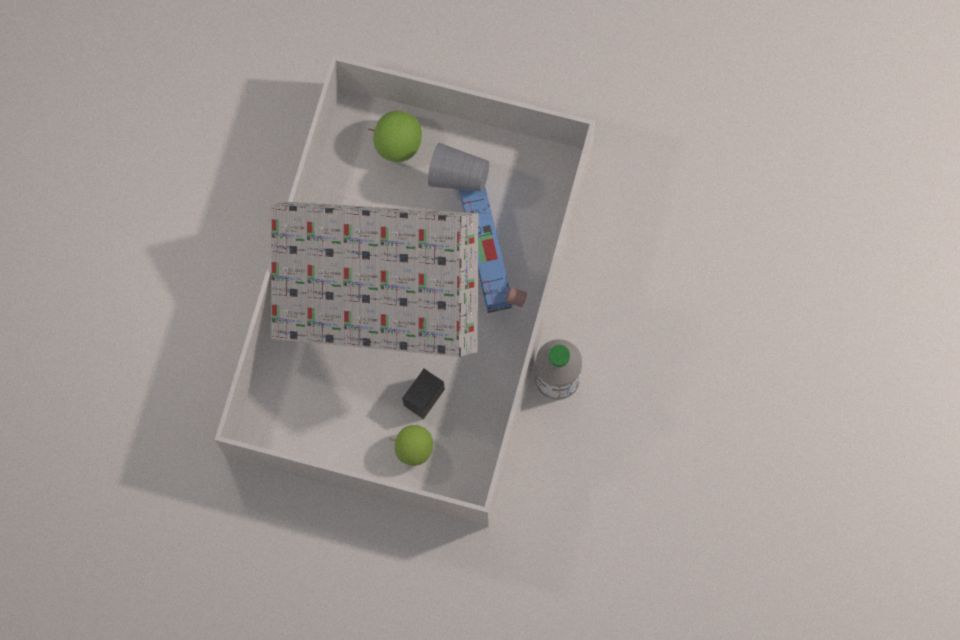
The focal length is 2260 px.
Prompt: The box at (375, 277) — depth?
A) 0.36 meters
B) 0.74 meters
C) 3.17 meters
D) 1.53 meters
Response: C) 3.17 meters

Prompt: distance from the surface at (521, 123) to the cup at (457, 169)?
A) 0.14 meters
B) 0.47 meters
C) 0.85 meters
D) 0.26 meters
Response: A) 0.14 meters

Prompt: Would you say the cup at (457, 169) sits under 2 meters away from the camera?
A) No
B) Yes
Response: A) No

